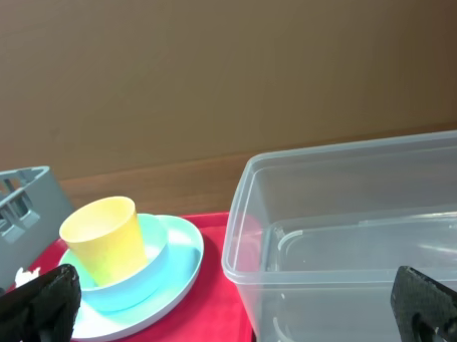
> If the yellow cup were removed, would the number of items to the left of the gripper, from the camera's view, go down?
yes
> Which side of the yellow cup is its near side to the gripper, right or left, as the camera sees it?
right
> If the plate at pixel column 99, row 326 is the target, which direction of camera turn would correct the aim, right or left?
left
